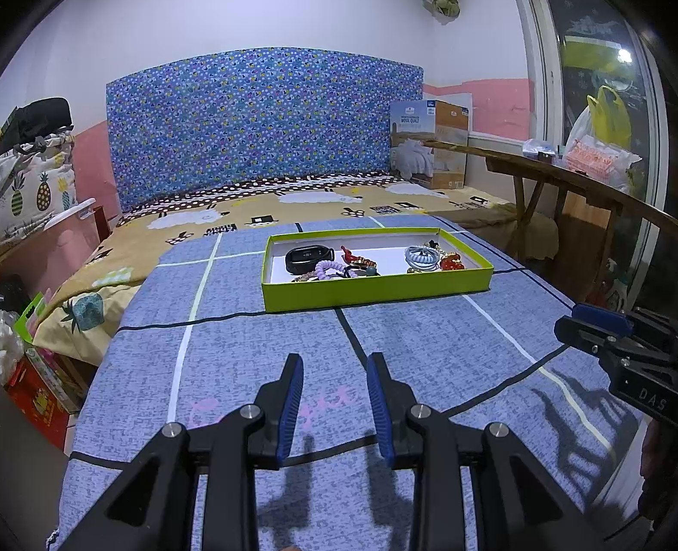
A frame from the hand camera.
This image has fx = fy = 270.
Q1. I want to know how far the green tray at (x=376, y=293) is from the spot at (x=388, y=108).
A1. Approx. 164.1 centimeters

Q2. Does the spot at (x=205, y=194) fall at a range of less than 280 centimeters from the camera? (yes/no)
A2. Yes

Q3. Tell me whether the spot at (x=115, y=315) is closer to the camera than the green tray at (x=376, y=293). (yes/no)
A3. No

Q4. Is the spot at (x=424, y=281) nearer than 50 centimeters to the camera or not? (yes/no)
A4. Yes

